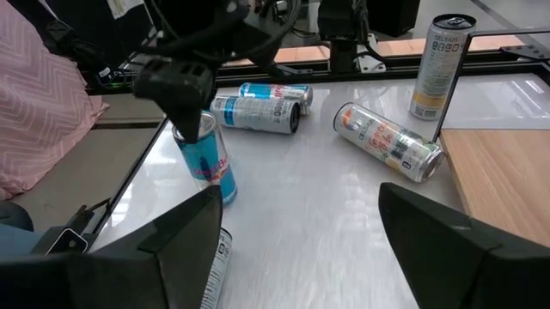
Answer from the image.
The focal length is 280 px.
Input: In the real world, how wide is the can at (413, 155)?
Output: ~54 millimetres.
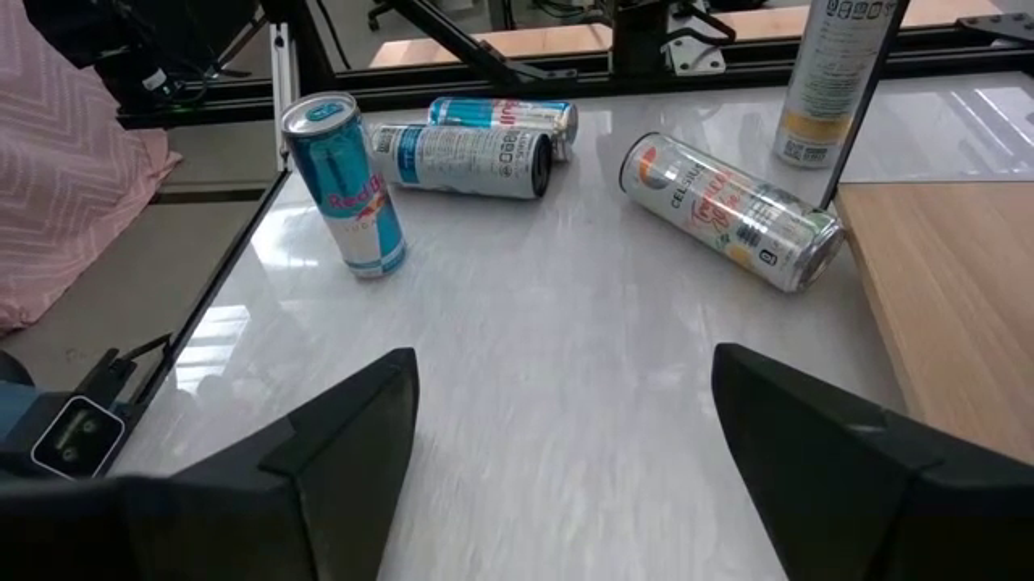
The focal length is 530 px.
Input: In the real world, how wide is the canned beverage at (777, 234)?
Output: ~54 millimetres.
